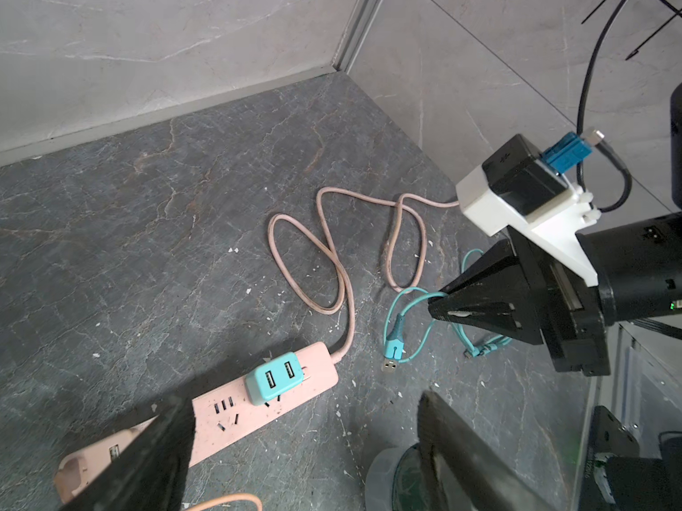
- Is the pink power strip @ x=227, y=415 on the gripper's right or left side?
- Left
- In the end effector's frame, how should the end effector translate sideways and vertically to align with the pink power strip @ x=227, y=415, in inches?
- 3 inches left / 6 inches down
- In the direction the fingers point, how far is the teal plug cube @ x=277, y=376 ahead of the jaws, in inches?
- 4 inches
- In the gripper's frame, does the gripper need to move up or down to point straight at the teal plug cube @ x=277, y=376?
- Down
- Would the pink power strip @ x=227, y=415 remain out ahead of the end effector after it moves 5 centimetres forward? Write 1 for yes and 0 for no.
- 1
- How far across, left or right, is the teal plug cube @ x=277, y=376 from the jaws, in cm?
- 2 centimetres left
